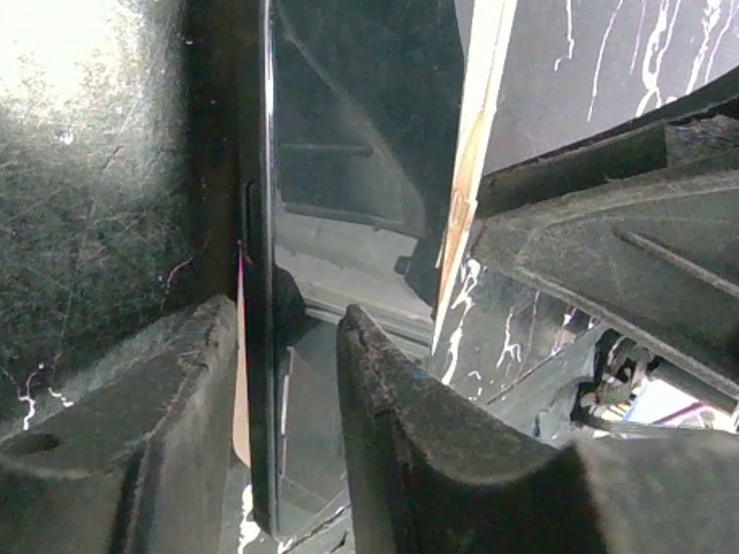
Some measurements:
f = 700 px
forward end effector travel left to the black phone ... 0.031m
the black phone horizontal side vs hand ... Right
